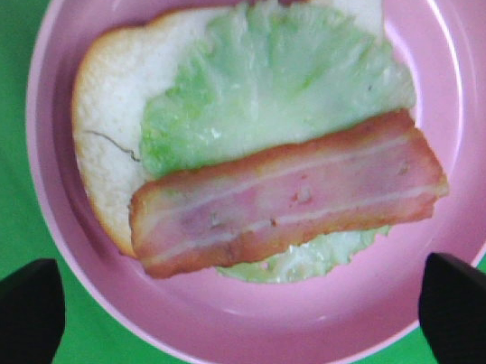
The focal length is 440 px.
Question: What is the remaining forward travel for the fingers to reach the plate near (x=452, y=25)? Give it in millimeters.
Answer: 107 mm ahead.

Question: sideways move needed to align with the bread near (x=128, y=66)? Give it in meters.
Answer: Should be 0.043 m to the left.

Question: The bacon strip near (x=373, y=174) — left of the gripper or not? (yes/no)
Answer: No.

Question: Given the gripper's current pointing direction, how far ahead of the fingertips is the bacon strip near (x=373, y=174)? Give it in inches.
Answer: Approx. 3.1 in.

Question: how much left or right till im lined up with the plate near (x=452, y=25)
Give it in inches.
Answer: Around 3.7 in to the right.

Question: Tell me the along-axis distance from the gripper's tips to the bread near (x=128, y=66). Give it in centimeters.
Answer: Looks like 7.7 cm.

